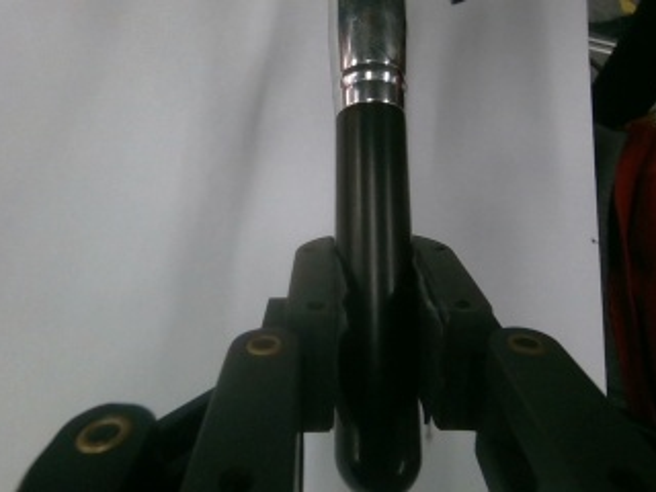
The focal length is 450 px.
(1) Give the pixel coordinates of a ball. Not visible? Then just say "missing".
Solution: missing
